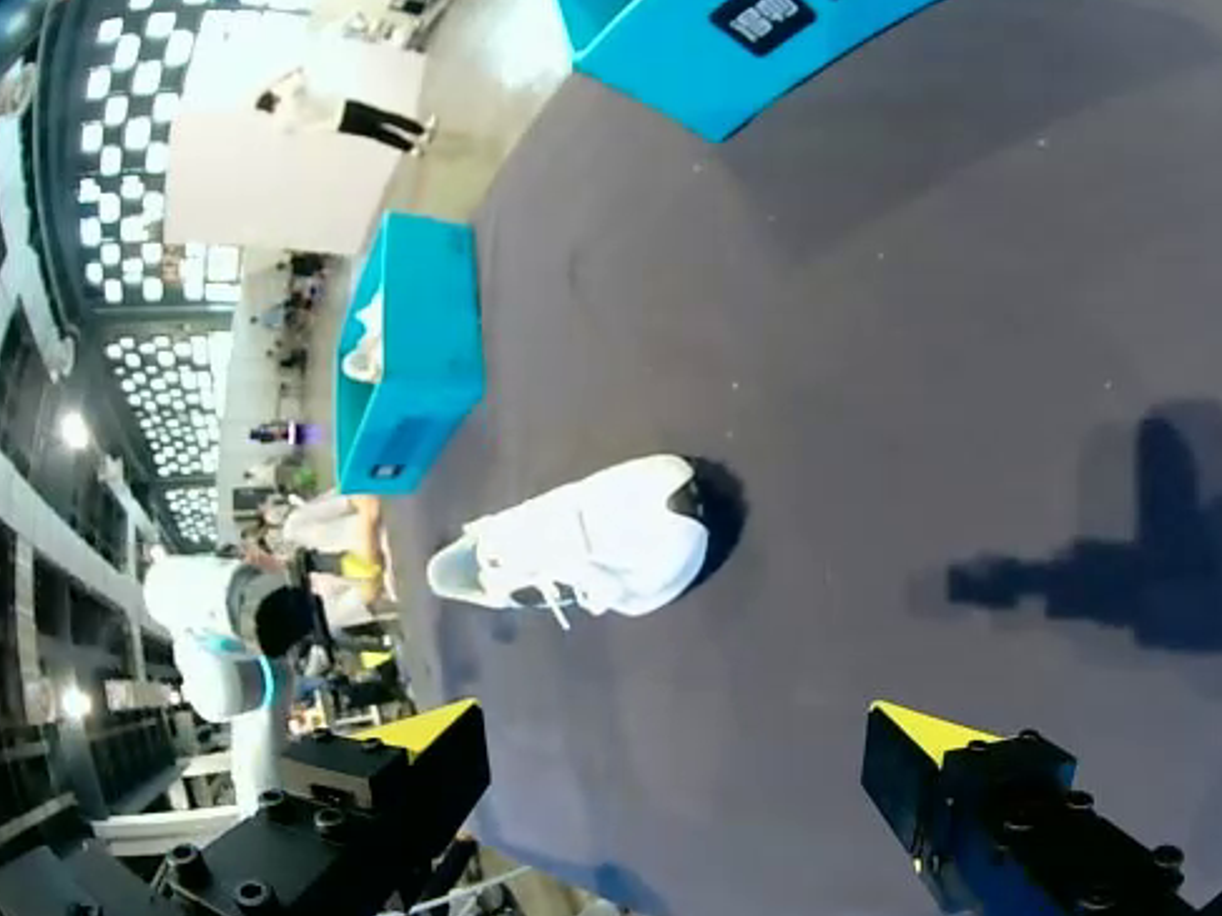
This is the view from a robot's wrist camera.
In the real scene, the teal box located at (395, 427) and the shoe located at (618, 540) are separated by 47 cm, point to point.
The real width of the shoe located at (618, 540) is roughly 9 cm.
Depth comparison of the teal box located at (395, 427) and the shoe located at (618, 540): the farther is the teal box.
